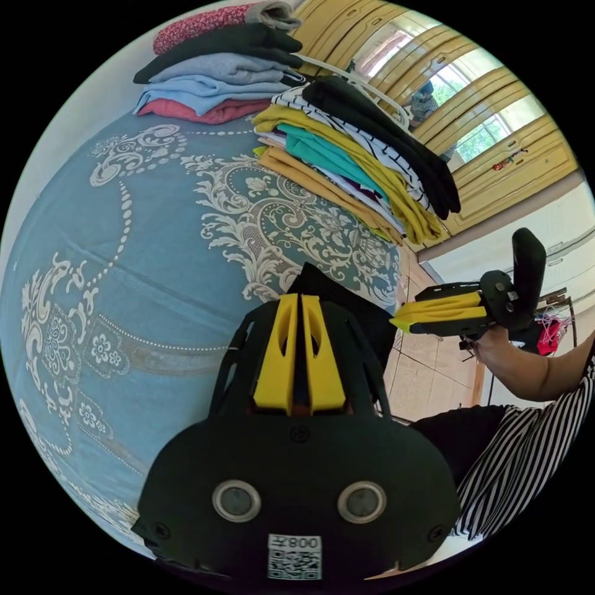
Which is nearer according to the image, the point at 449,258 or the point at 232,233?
the point at 232,233

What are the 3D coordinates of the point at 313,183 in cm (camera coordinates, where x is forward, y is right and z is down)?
(29.3, 2.7, -23.3)

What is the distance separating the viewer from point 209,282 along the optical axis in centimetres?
20.5

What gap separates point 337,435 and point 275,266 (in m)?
0.224

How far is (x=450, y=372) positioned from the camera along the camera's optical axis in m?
1.505

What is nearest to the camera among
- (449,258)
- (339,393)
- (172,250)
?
(339,393)

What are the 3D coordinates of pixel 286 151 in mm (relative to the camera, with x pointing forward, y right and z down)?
(263, -28, -295)

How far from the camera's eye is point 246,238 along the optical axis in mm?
236

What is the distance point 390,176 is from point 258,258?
249 mm

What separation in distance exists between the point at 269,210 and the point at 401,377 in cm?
137.1

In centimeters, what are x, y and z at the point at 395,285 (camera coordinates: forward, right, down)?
(33.2, 19.8, -3.7)

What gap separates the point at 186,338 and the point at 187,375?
4.4 centimetres

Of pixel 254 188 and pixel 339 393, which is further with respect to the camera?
pixel 254 188

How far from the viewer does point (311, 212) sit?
0.292m

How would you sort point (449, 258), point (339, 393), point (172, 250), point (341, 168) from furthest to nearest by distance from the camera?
1. point (449, 258)
2. point (341, 168)
3. point (172, 250)
4. point (339, 393)

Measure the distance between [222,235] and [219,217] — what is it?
0.032 meters

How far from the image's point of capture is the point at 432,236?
253 millimetres

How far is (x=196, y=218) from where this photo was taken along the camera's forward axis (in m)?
0.211

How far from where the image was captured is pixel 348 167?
24.7 centimetres

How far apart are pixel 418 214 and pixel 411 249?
157.3 centimetres

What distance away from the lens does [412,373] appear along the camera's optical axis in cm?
117.5

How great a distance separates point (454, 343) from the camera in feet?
5.362
